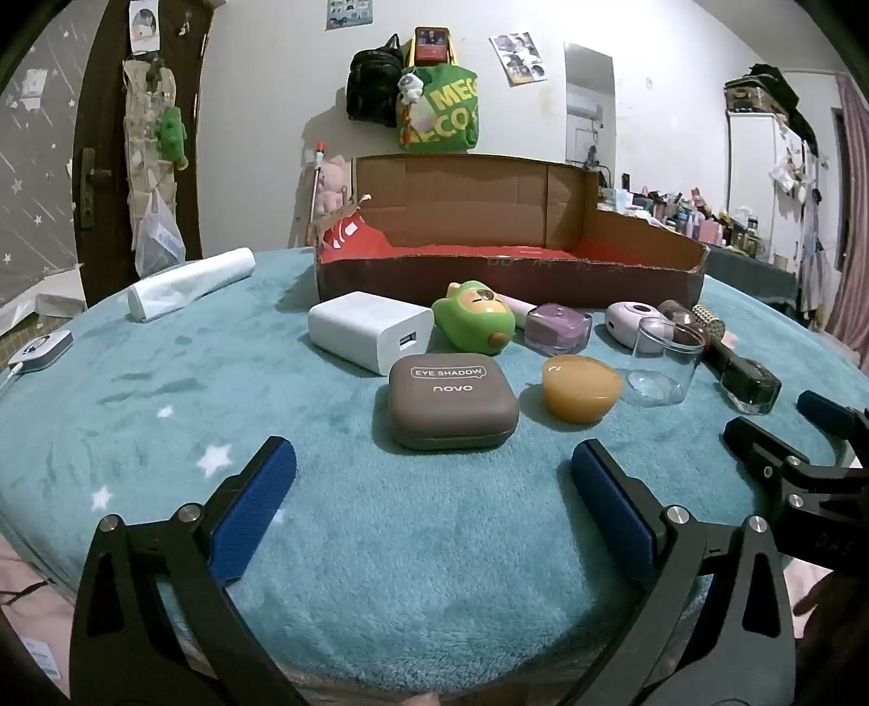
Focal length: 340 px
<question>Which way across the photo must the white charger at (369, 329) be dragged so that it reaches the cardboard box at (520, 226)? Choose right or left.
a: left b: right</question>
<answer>b</answer>
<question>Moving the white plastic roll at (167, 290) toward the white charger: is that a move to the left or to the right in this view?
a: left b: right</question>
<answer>b</answer>
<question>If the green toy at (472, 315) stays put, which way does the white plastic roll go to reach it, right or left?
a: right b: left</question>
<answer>a</answer>
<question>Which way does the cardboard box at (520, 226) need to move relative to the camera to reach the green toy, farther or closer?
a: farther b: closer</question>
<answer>b</answer>
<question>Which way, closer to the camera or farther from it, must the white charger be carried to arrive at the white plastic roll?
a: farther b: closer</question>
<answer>a</answer>
